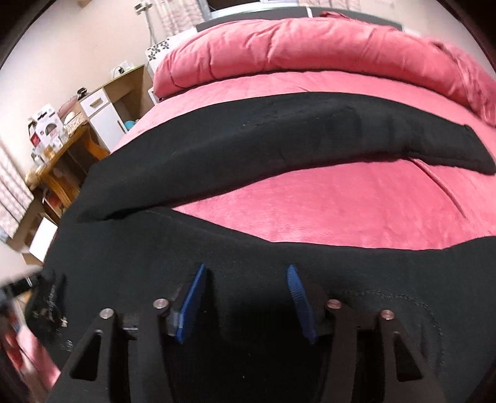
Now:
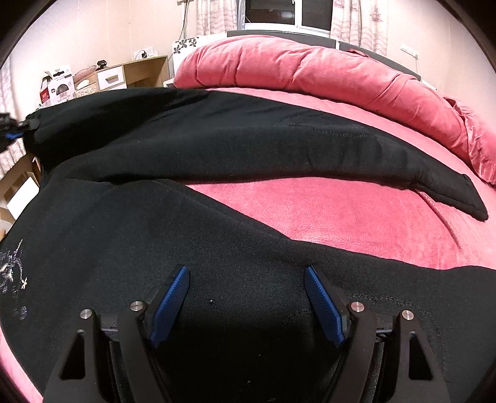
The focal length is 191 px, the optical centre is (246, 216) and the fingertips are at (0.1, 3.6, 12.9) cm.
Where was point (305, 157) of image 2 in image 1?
[278, 155]
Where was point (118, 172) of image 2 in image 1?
[116, 209]
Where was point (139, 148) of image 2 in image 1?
[127, 183]
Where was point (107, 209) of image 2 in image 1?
[115, 245]
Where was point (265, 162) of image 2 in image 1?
[238, 171]
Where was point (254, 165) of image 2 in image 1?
[229, 176]
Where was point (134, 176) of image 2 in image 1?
[130, 209]
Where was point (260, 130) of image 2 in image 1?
[226, 140]
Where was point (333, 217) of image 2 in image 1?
[314, 212]
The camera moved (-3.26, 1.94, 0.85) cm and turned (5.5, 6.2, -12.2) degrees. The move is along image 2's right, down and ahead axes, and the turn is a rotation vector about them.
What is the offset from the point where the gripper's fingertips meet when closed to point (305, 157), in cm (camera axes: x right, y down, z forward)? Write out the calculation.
Match in image 1: (278, 155)
Lens distortion: small
Without the rotation = (278, 155) rotated by (-5.5, -6.2, 12.2) degrees = (266, 181)
Parallax in x = 266 - 305 = -39 px
Pixels from centre = 266 - 246 = 20 px
Depth = (focal length * move right - pixels from centre * move ahead) / parallax = (191 * (-3.26) - 20 * 0.85) / (-39) = (-622.66 - 17) / (-39) = -639.66 / (-39) = 16.4 cm
Right of the camera ≈ 5.5 cm
Down from the camera ≈ -5.4 cm
Offset = (right, down, depth) - fingertips = (5.5, -5.4, 16.4) - (0.1, 3.6, 12.9) = (5.4, -9.0, 3.5) cm
If I closed now, would that point be between the fingertips? no
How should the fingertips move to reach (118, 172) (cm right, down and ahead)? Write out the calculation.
Match in image 1: (116, 209)
Lens distortion: too large to triangulate
Depth ≈ 15.9 cm
Right of the camera ≈ -13.0 cm
Down from the camera ≈ -4.4 cm
Offset = (right, down, depth) - fingertips = (-13.0, -4.4, 15.9) - (0.1, 3.6, 12.9) = (-13.1, -8.0, 3.0) cm
If I closed now, would that point be between the fingertips? no
